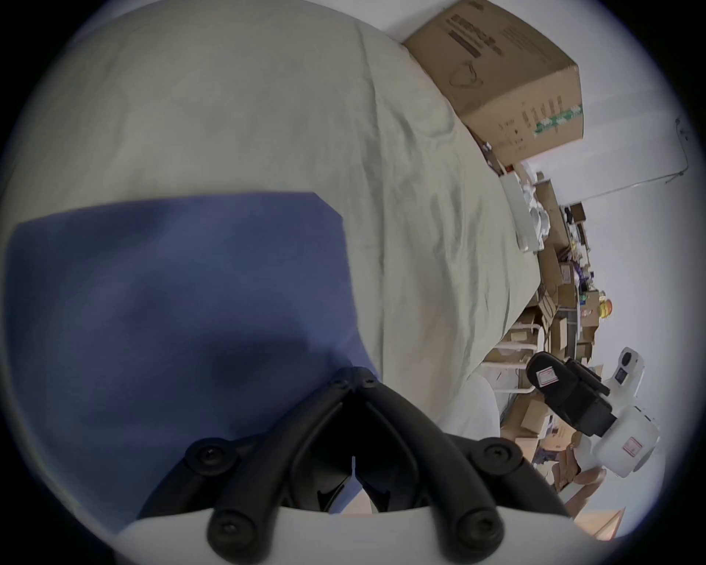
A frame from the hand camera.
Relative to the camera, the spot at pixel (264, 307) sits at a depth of 10.8 cm.
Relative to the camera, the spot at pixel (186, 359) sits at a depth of 7.8 cm.
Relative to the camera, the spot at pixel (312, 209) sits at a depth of 13.3 cm.
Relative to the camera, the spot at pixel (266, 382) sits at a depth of 10.0 cm.
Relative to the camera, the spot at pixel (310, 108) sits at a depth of 14.8 cm.
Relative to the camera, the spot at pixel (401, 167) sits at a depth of 20.1 cm.
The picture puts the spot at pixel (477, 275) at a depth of 25.9 cm.
